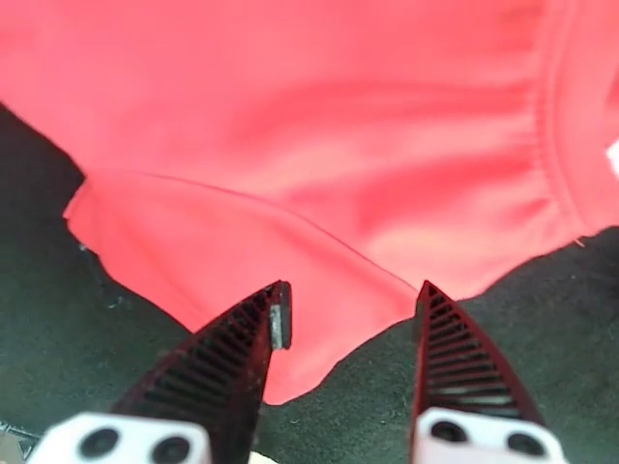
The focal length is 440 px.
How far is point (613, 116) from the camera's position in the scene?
0.151 m

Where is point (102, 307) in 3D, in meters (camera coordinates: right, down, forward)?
(-0.098, 0.040, 0.215)

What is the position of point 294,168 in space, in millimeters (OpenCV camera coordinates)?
(-4, -22, 169)

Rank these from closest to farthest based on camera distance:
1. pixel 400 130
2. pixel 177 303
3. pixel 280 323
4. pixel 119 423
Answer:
1. pixel 119 423
2. pixel 280 323
3. pixel 400 130
4. pixel 177 303

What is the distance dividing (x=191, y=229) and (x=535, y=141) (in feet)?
0.451

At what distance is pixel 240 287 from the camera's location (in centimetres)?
20.2

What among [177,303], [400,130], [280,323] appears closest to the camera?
[280,323]

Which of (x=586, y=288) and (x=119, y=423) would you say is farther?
(x=586, y=288)

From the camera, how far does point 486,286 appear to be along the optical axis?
191mm

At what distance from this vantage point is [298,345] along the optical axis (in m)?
0.215

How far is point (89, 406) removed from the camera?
0.254 meters

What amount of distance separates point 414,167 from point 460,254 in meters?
0.045

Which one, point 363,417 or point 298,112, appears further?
point 363,417

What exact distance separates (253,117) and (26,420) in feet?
0.791

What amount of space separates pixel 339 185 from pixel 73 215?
114 mm

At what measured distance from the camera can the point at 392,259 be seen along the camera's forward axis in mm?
188

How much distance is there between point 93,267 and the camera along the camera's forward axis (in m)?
0.202

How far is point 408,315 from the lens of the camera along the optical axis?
0.659 feet

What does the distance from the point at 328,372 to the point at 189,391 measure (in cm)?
14.9

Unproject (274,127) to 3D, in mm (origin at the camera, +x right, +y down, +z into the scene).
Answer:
(-11, -36, 162)

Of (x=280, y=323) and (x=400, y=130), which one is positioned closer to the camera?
(x=280, y=323)

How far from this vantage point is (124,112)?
16.3 centimetres

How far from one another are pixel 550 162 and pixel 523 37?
0.154 ft
